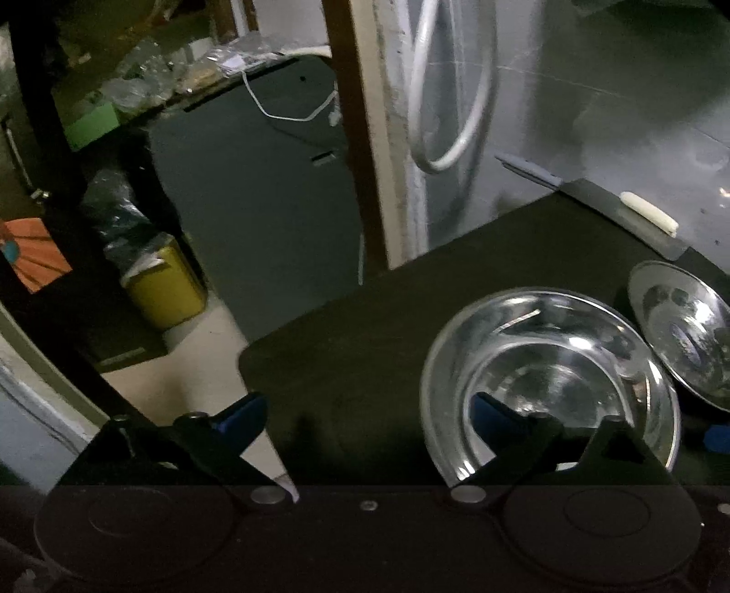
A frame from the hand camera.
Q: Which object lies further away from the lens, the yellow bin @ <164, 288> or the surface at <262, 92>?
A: the yellow bin @ <164, 288>
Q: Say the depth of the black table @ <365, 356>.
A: about 23.3 cm
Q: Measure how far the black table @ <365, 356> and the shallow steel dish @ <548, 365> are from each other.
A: about 12.4 cm
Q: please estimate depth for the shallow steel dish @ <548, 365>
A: about 19.9 cm
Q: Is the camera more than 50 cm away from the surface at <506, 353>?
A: no
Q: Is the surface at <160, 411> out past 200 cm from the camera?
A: no
